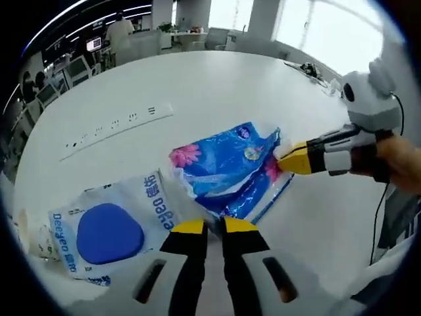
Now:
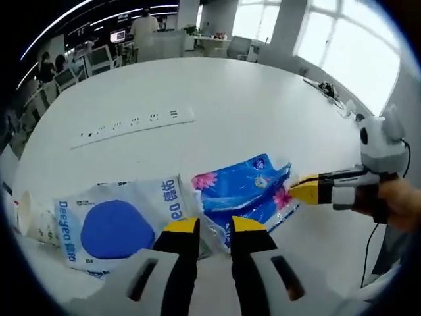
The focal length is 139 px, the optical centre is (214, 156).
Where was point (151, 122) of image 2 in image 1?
[131, 122]
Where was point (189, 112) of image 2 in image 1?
[167, 108]
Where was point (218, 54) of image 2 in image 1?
[196, 48]
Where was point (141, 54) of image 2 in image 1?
[118, 58]
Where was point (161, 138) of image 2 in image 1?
[141, 136]
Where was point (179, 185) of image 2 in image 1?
[160, 179]
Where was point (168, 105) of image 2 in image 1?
[146, 103]
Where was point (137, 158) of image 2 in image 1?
[120, 159]
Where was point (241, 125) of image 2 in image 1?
[220, 112]
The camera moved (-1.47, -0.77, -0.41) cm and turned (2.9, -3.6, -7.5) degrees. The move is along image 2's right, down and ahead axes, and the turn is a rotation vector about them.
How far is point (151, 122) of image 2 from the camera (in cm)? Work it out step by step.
Match in image 1: (131, 122)
Lens distortion: too large to triangulate
Depth by eye ≈ 24.8 cm
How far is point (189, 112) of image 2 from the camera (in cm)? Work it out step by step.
Match in image 1: (167, 108)
Lens distortion: too large to triangulate
Depth by eye ≈ 28.1 cm
